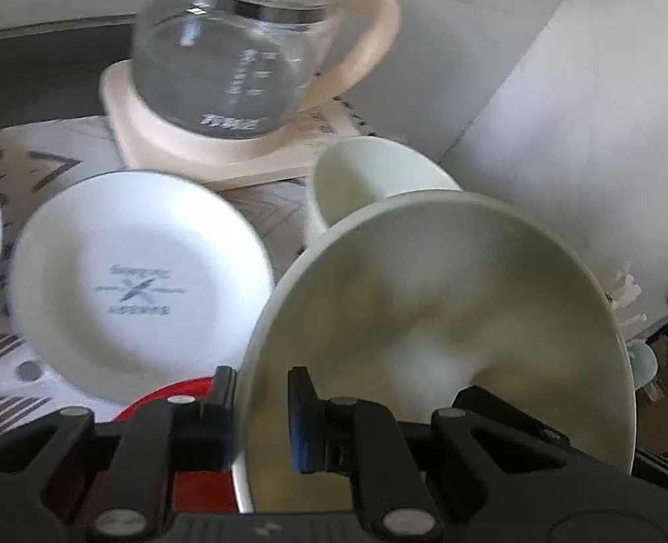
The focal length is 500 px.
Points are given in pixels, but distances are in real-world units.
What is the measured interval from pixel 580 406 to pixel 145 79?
0.35m

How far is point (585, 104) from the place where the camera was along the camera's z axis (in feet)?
2.73

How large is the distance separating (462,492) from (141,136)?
0.37 m

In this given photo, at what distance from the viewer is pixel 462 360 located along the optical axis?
0.667ft

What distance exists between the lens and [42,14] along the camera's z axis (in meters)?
0.35

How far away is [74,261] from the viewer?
1.009ft

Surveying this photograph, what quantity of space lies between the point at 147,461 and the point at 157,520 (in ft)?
0.06

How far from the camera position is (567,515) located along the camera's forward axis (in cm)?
6.0

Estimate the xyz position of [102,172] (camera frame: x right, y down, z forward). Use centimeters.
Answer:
(-18.3, -8.0, 35.9)

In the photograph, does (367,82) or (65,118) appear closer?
(65,118)

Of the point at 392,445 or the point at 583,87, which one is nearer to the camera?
the point at 392,445

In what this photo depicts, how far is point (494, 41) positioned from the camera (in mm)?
804

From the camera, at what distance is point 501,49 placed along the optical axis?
0.84 meters

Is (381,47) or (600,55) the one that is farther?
(600,55)

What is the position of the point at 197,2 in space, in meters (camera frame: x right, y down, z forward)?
(-0.082, -0.172, 0.274)

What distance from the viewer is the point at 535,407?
19.1 centimetres

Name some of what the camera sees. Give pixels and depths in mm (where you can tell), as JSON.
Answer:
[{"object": "glass kettle", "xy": [244, 44]}, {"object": "large cream bowl", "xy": [442, 321], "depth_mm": 198}]

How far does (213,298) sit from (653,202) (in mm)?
825
